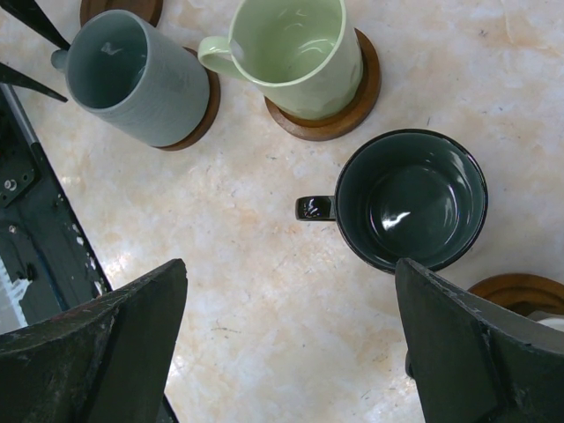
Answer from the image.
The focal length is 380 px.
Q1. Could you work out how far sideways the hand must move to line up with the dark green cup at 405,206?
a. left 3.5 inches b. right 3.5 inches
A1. b

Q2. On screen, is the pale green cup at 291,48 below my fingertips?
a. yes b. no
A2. b

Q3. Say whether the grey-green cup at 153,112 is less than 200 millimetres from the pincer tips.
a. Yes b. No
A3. b

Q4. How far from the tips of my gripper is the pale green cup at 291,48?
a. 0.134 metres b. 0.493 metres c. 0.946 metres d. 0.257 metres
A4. d

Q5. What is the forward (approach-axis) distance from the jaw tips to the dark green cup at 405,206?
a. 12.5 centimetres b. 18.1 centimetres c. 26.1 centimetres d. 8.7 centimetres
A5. a

